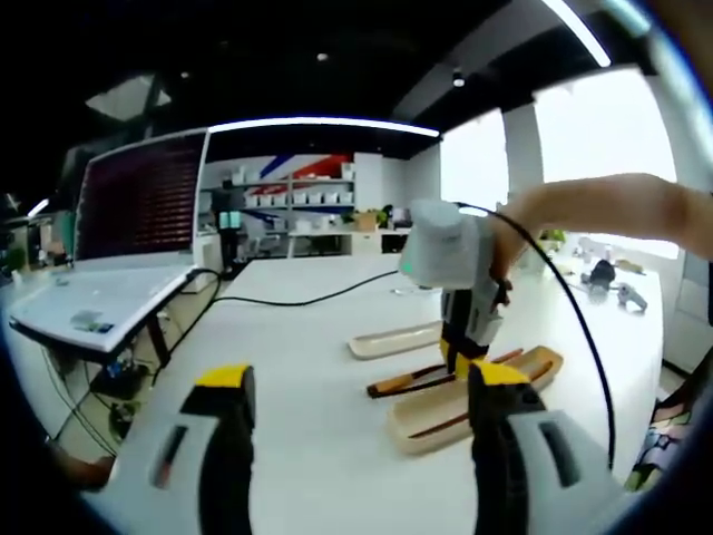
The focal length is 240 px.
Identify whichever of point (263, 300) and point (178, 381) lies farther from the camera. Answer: Point (263, 300).
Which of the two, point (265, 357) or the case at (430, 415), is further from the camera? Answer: Point (265, 357).
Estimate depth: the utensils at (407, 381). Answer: 23.9 centimetres.
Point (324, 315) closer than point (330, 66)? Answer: Yes.
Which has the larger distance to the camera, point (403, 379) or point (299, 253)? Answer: Point (299, 253).
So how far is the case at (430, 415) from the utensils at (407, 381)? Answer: 5.6 centimetres.
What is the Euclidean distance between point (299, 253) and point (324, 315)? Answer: 370.0 centimetres.
